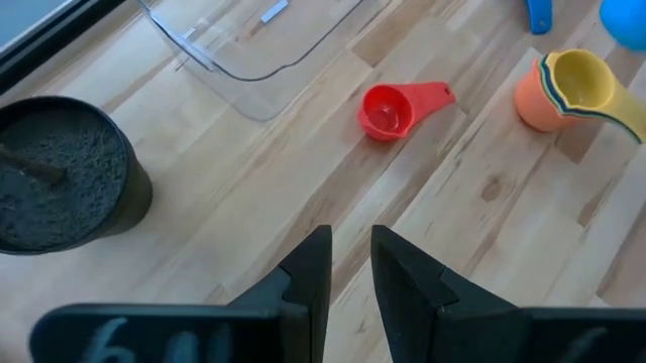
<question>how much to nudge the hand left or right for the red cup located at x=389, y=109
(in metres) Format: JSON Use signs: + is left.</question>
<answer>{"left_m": -0.063}</answer>
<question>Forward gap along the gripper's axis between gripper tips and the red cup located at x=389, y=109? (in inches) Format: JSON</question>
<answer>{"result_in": 11.3}</answer>
